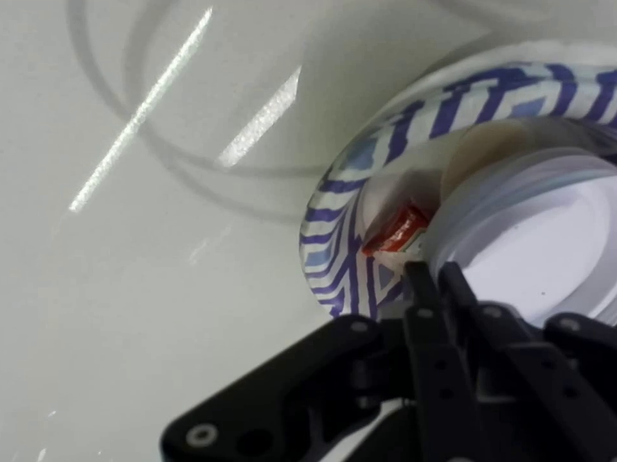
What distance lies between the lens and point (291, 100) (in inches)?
7.92

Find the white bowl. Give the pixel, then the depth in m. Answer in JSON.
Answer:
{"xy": [542, 251], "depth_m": 0.167}

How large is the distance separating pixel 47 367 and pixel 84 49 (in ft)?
0.787

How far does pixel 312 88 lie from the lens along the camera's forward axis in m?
0.198

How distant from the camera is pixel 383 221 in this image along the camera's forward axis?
0.199 metres

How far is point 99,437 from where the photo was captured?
415 mm

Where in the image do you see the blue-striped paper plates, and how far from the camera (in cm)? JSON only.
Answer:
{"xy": [329, 241], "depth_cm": 16.8}

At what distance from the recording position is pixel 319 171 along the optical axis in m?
0.227

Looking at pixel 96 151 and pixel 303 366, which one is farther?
pixel 96 151

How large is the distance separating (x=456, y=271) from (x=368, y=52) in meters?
0.095

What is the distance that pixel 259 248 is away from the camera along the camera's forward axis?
262mm

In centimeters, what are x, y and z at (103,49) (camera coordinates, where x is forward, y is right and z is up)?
(18.6, -7.7, 6.9)

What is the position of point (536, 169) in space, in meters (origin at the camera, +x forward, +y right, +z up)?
(0.148, 0.074, 0.020)

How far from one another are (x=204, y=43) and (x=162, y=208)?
0.090 m

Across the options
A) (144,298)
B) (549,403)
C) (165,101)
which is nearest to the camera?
(549,403)

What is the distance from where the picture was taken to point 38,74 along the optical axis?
0.630ft

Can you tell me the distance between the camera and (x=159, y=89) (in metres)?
0.197

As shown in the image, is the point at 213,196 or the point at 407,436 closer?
the point at 407,436

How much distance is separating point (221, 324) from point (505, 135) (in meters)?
0.215
